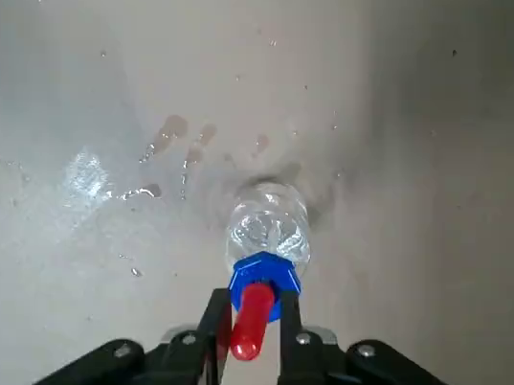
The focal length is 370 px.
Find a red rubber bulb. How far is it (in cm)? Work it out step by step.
Pixel: (245, 339)
Endpoints: (236, 317), (266, 325)
Size in the image = √((266 - 236)² + (325 - 317)²) = 31 px
Real size ≈ 1.3 cm
Depth = focal length · real size / size in the image = 370 · 1.3 / 31 = 15.5 cm
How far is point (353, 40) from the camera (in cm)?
25.0
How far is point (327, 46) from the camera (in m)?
0.251
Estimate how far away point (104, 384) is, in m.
0.094
